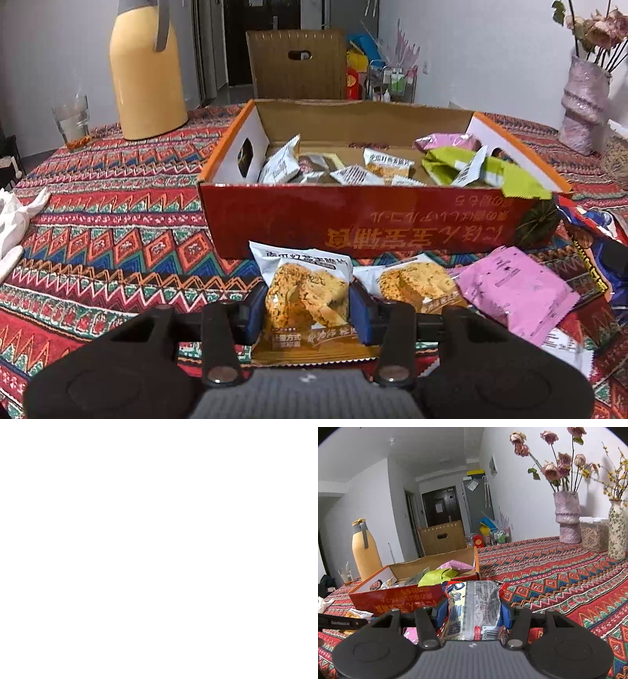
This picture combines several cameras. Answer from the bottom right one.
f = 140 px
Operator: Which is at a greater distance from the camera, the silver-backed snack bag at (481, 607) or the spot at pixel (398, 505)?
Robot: spot at pixel (398, 505)
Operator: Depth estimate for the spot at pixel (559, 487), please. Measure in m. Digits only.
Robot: 0.48
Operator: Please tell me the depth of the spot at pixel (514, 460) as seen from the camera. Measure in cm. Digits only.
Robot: 114
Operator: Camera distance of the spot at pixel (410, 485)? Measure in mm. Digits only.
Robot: 3368
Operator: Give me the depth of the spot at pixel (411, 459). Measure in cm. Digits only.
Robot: 256
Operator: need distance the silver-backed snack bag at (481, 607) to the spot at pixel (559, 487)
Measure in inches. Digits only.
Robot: 25
